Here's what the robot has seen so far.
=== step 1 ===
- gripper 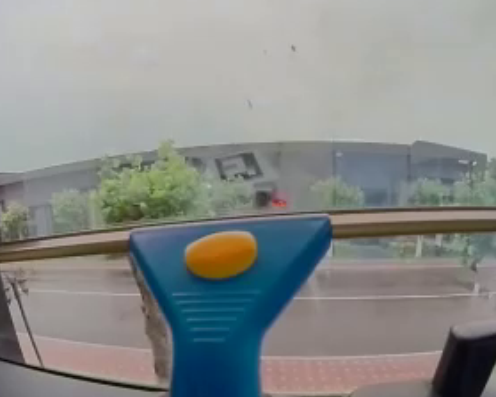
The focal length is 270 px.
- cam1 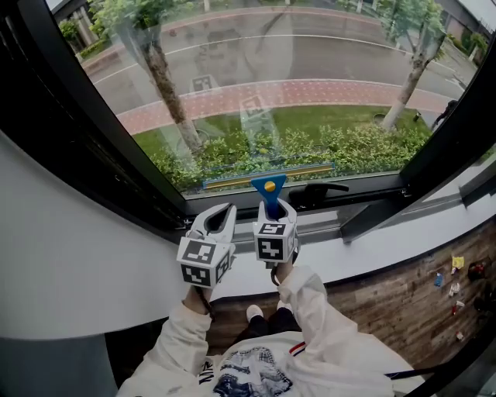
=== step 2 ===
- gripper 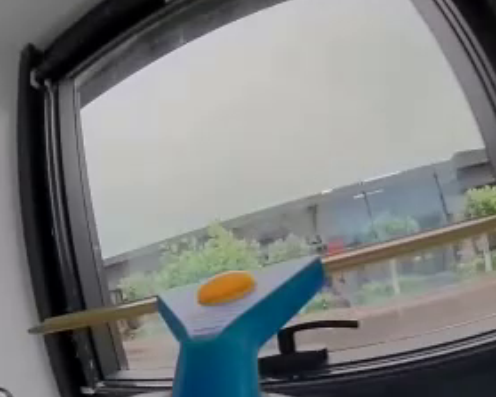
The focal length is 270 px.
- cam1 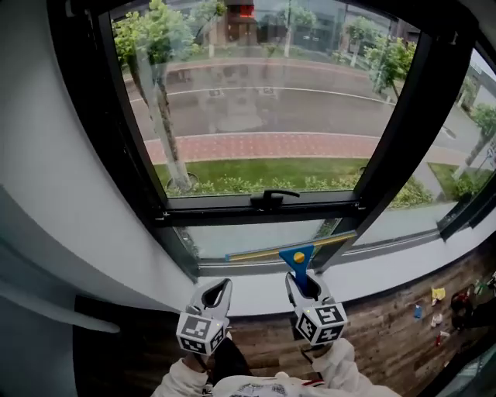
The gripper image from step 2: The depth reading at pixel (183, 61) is 54.4 centimetres.
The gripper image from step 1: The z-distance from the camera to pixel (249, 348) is 7.6 centimetres.
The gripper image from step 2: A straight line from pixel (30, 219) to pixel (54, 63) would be 36.0 centimetres long.
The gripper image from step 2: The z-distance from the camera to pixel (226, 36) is 52.8 centimetres.
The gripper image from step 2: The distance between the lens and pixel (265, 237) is 46.3 centimetres.
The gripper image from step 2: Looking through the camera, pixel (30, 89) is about 51.9 centimetres away.
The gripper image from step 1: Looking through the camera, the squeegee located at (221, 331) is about 7.7 centimetres away.
